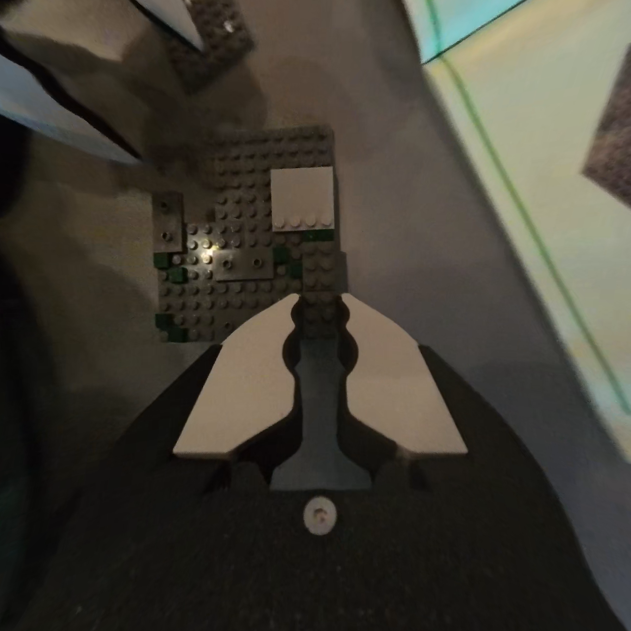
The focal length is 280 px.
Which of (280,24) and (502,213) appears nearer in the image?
(502,213)

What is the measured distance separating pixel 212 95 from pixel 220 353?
0.552 ft

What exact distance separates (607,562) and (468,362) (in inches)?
3.97

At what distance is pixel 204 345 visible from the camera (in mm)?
174

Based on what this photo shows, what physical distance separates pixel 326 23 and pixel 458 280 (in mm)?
154

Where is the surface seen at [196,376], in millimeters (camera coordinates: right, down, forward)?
(-35, 18, 83)

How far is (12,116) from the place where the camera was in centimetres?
12.3

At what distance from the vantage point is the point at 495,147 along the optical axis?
0.420 ft

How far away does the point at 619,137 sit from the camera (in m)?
0.12

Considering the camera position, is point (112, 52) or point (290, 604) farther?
point (112, 52)

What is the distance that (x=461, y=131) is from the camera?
0.430 feet

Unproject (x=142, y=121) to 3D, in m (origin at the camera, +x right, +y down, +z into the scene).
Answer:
(-0.112, -0.125, 0.186)

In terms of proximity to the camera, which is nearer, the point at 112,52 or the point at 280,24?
the point at 280,24

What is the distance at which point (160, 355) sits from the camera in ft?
0.60

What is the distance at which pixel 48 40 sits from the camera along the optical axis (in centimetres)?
20.9

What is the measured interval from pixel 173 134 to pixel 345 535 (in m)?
0.22

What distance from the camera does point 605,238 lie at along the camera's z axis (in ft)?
0.39

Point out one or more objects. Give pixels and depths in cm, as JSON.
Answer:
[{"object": "grey plate", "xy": [319, 270], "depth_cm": 14.3}, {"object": "build", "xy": [245, 234], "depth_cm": 15.0}]
